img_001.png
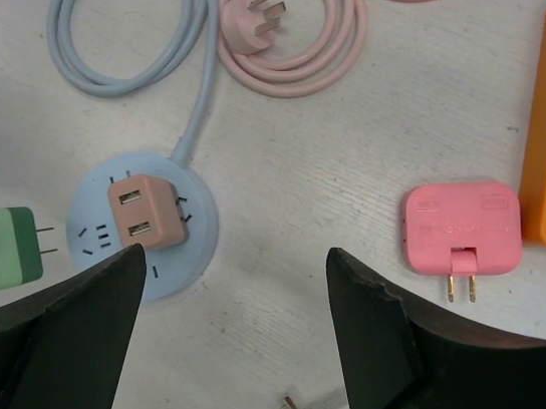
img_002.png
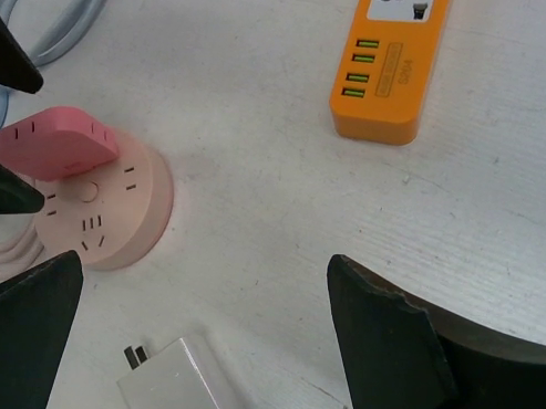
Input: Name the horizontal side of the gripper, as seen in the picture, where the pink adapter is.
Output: left
